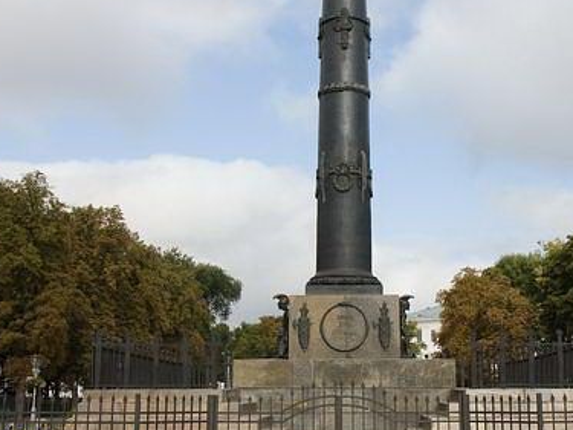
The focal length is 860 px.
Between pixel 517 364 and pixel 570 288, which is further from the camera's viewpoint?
pixel 570 288

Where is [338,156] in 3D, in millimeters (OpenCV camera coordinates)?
(1261, -1405, 20733)

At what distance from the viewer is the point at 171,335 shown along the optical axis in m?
53.1

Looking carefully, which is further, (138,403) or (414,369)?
(414,369)

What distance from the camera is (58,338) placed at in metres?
40.1

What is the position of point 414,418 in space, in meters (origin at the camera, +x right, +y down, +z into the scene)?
(2.52, 3.99, 16.79)

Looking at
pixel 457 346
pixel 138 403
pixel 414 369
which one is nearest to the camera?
pixel 138 403

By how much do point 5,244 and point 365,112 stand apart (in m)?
25.1

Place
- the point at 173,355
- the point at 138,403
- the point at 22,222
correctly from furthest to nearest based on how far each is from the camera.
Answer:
the point at 22,222 → the point at 173,355 → the point at 138,403

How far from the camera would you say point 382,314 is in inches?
759

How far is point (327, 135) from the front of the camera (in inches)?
827

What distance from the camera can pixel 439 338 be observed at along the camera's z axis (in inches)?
2504

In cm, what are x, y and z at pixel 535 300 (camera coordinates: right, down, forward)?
(1910, 657, 6483)

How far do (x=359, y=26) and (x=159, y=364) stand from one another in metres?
9.90

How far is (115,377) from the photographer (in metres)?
19.4

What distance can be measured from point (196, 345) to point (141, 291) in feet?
21.2

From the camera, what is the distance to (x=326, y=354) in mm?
19234

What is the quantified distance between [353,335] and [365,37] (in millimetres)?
7597

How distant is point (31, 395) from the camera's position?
141ft

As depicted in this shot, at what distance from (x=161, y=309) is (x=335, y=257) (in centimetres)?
2891

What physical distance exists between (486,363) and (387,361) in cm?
611

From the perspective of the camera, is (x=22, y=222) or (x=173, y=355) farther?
(x=22, y=222)

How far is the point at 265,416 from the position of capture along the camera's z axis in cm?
1689
